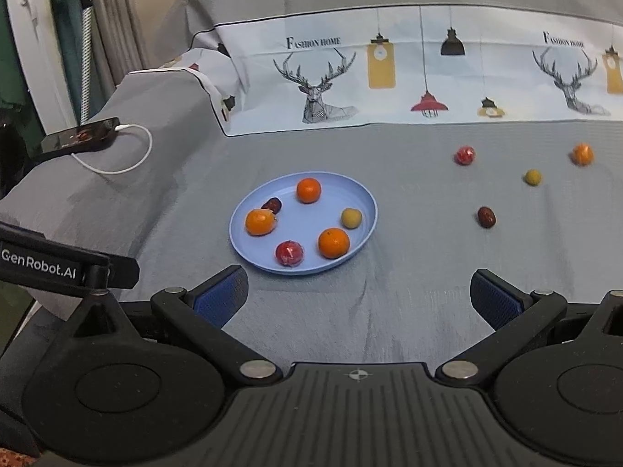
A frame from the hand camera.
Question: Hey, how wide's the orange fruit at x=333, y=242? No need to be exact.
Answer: 0.04 metres

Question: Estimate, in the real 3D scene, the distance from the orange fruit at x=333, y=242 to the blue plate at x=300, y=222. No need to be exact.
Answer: 0.08 metres

